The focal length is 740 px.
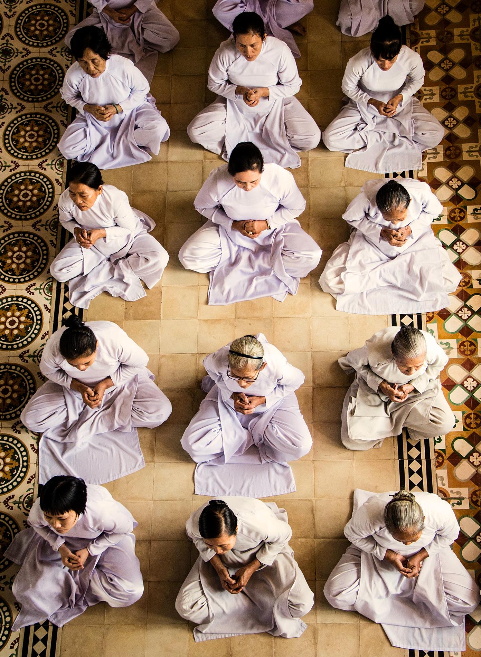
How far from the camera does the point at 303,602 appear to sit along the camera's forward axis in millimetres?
3455

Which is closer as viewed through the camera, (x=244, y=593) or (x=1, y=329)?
(x=244, y=593)

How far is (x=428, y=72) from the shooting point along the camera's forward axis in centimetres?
457

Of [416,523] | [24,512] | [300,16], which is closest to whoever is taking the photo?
[416,523]

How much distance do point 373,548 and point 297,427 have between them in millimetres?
675

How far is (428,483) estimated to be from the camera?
379 centimetres

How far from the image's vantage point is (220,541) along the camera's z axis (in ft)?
10.6

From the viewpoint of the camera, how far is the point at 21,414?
3.96 metres

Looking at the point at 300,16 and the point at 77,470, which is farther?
the point at 300,16

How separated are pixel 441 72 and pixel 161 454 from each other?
2.87 m

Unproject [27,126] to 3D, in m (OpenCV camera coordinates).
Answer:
(-1.34, -1.27, 4.66)

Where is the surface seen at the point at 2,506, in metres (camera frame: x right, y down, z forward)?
(-1.25, 0.94, 3.89)

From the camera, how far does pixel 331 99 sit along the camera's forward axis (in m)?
4.61

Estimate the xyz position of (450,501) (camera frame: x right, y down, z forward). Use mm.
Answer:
(1065, 877, 3764)

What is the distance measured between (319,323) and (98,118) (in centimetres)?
178

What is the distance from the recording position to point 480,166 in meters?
4.36

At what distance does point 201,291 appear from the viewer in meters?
4.23

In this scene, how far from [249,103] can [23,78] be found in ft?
5.03

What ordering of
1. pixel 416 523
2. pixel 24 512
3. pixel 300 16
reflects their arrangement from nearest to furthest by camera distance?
pixel 416 523 < pixel 24 512 < pixel 300 16

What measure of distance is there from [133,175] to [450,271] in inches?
77.1

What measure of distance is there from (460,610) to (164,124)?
122 inches

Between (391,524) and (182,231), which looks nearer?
(391,524)

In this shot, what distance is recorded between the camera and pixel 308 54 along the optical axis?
4699mm
